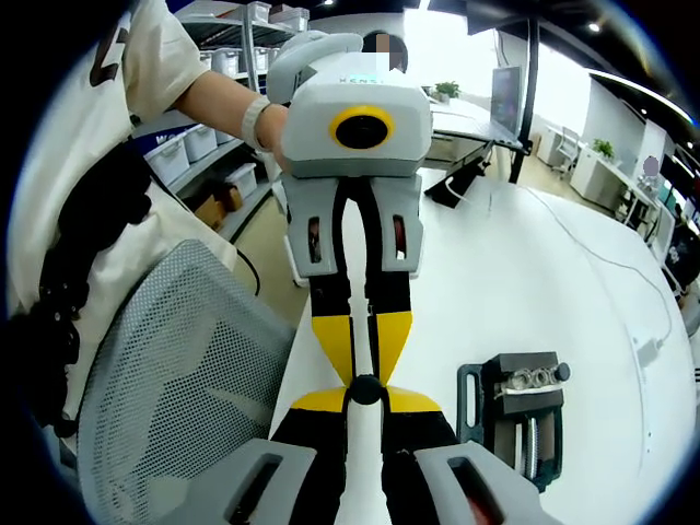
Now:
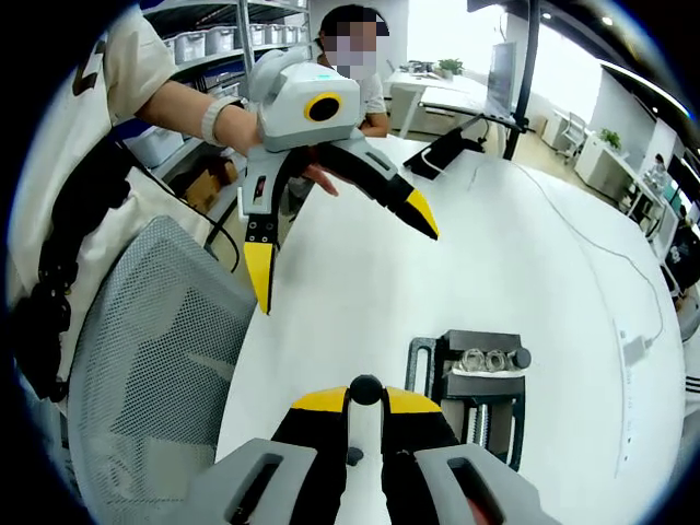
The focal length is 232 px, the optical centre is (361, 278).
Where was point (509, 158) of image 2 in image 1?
[514, 181]
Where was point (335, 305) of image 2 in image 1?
hidden
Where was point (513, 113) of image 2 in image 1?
[519, 136]
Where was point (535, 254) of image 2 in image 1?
[554, 274]
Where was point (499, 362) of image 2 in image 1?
[544, 378]
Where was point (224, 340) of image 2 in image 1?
[261, 382]
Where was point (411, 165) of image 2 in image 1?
[432, 194]
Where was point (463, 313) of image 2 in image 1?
[500, 337]
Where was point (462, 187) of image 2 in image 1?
[482, 213]
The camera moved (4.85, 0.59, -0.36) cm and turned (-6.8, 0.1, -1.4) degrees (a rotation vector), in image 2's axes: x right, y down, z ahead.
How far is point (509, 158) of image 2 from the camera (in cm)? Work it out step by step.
Same point in image 1: (514, 181)
Lens distortion: too large to triangulate
Depth by eye ≈ 61.9 cm
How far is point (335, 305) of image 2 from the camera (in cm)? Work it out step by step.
Same point in image 1: hidden, so can't triangulate
Depth by eye ≈ 25.8 cm
